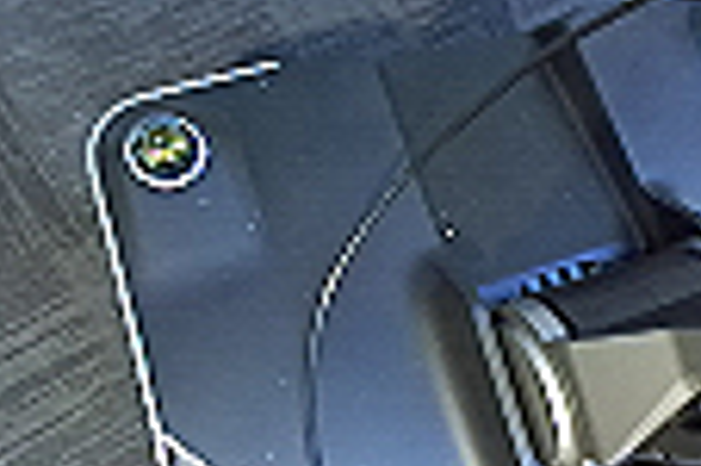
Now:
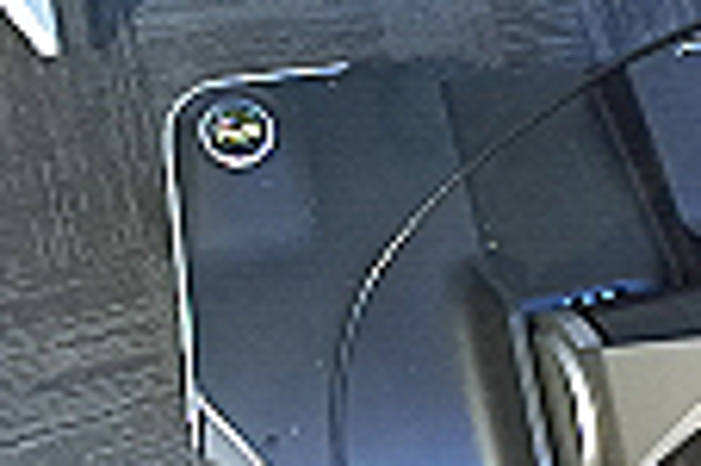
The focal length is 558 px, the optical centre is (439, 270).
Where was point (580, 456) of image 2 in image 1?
[556, 442]
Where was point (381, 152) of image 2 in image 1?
[323, 152]
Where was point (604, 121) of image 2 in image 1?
[553, 87]
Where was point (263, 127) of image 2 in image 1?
[194, 144]
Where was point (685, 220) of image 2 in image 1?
[642, 183]
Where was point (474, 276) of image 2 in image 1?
[433, 270]
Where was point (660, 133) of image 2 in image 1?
[611, 96]
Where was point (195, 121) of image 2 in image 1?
[119, 145]
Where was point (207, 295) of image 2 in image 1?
[158, 327]
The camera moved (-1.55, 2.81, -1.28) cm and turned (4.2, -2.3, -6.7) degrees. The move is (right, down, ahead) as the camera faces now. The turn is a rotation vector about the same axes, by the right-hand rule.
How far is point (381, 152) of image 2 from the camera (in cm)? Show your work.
In image 1: (323, 152)
Lens distortion: small
Without the rotation = (323, 152) rotated by (-4.2, 2.3, 6.7) degrees = (359, 184)
Disparity in y = 184 − 152 = 32 px
Pixels from centre = 184 − 270 = -86 px
Depth = (focal length × move down − pixels from centre × move ahead) / disparity = (558 × 2.81 − (-86) × (-1.28)) / 32 = (1567.98 − 110.08) / 32 = 1457.9 / 32 = 45.6 cm
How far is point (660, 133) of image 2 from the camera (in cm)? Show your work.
In image 1: (611, 96)
Lens distortion: small
Without the rotation = (611, 96) rotated by (-4.2, 2.3, 6.7) degrees = (649, 160)
Disparity in y = 160 − 133 = 27 px
Pixels from centre = 160 − 270 = -110 px
Depth = (focal length × move down − pixels from centre × move ahead) / disparity = (558 × 2.81 − (-110) × (-1.28)) / 27 = (1567.98 − 140.8) / 27 = 1427.18 / 27 = 52.9 cm
